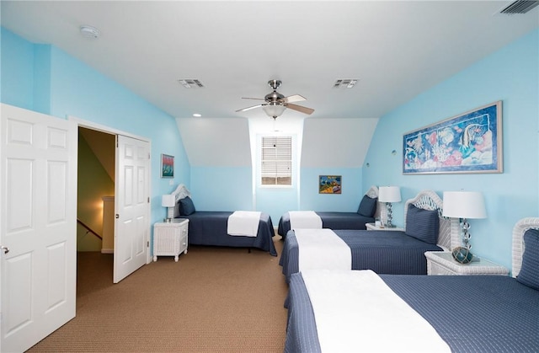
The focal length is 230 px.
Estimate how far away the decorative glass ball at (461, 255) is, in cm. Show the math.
Edge pixels: (451, 255), (472, 255)
Real span ≈ 20.2 cm
Span in pixels = 472 - 451 = 21 px
Distance from the camera = focal length × real span / span in pixels = 230 × 20.2 / 21 = 221.2 cm
